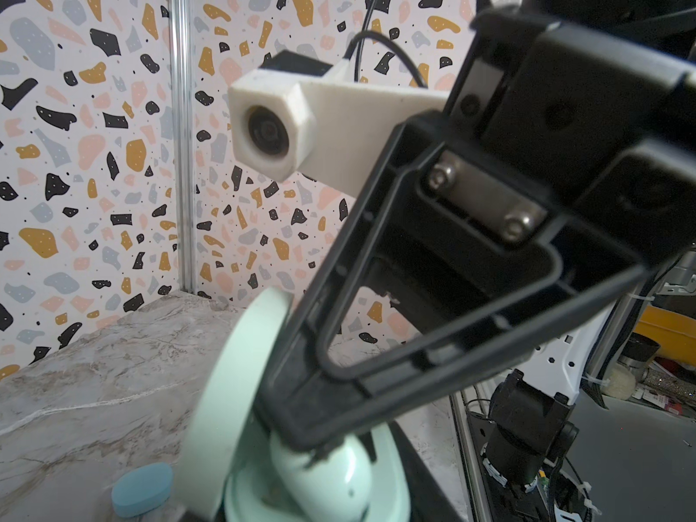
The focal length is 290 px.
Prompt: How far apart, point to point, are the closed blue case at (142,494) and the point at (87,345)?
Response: Best guess: 35.9cm.

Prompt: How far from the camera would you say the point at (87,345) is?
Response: Approximately 49.9cm.

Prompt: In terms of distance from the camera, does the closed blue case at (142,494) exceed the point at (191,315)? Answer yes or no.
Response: No.

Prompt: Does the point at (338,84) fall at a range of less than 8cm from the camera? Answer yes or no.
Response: No.

